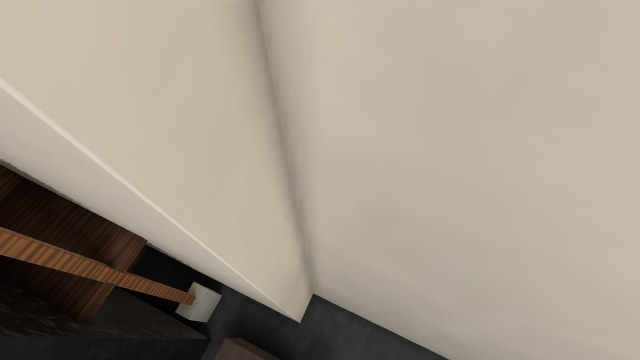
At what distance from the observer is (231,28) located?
16.3 cm

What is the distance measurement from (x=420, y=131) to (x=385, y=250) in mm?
266

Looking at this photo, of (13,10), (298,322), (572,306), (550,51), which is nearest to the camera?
(13,10)

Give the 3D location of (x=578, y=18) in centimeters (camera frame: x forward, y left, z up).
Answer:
(11.8, -9.8, 6.1)

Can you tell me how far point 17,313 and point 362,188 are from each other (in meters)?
0.605

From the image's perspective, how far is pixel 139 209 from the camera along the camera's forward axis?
0.656 ft

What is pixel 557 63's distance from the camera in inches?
5.28

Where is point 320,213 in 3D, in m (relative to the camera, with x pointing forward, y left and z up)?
(0.423, -0.001, -0.046)

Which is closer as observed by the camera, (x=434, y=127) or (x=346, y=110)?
(x=434, y=127)

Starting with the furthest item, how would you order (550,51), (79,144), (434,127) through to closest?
(434,127), (550,51), (79,144)

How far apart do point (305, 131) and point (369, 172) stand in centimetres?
6.8

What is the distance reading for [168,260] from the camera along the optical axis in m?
1.319

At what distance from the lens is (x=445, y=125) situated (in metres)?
0.192

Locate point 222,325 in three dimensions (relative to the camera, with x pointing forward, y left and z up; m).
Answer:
(1.202, 0.378, -0.564)

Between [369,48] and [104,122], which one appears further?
[369,48]

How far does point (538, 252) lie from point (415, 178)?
0.128m

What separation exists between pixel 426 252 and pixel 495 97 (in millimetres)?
255

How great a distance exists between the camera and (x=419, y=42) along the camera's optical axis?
15.3cm

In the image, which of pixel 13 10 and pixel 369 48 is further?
pixel 369 48

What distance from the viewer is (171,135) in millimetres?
151

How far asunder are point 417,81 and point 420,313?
64.4 cm

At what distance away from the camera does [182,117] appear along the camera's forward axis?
0.154 meters

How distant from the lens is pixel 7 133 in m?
0.165
